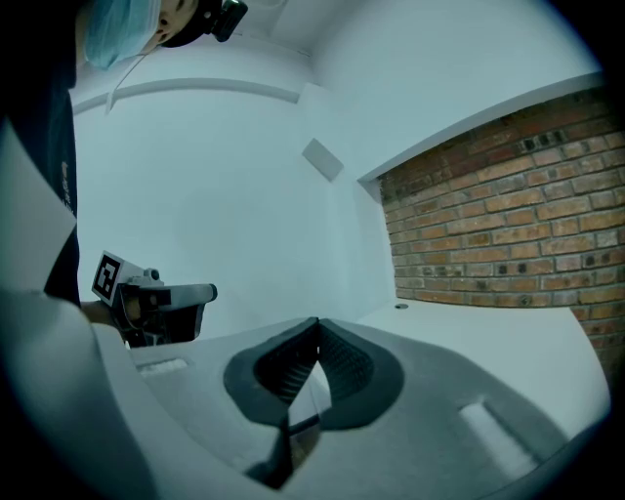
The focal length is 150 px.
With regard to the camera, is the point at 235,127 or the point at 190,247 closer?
the point at 190,247

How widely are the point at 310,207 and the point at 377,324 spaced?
63.7 cm

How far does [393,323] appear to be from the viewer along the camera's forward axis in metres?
0.510

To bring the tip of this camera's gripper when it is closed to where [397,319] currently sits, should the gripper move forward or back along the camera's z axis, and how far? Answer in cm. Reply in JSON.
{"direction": "forward", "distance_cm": 42.3}

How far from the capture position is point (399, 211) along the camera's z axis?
70.0 cm

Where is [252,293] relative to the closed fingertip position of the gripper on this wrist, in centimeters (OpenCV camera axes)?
(-27.3, 14.3, 49.0)

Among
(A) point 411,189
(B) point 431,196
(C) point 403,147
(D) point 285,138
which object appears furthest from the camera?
(D) point 285,138

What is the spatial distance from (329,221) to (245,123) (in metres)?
0.758

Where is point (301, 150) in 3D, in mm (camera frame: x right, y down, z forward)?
(-92, -573, 775)

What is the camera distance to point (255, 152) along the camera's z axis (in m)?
0.662

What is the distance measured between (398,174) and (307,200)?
505 millimetres

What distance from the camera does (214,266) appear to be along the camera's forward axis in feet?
1.777

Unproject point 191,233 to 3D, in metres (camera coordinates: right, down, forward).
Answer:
(-0.525, -0.061, 0.512)

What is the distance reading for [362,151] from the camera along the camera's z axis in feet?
2.174

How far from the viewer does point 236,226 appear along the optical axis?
0.600 metres

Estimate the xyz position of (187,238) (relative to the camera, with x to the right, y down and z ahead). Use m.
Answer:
(-0.539, -0.040, 0.503)

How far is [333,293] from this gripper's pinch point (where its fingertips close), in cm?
69.6

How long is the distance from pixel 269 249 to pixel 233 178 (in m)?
0.384

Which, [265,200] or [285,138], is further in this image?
[285,138]

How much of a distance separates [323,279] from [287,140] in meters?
0.827

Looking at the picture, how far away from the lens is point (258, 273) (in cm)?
61.8

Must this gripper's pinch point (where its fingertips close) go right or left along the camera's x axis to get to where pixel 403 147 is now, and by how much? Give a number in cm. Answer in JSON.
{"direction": "right", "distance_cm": 36.1}

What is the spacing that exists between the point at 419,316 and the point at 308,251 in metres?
0.580

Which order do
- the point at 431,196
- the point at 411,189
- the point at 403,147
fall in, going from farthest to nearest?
the point at 411,189, the point at 431,196, the point at 403,147

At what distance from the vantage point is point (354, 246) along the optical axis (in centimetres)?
74.4

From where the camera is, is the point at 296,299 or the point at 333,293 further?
the point at 333,293

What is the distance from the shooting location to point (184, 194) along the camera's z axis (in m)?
0.504
